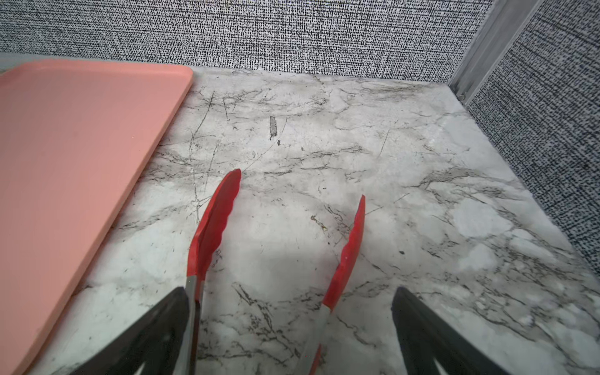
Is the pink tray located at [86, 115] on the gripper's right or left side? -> Left, judging by the image.
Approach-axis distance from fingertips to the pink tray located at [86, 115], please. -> Close to 8.4 in.
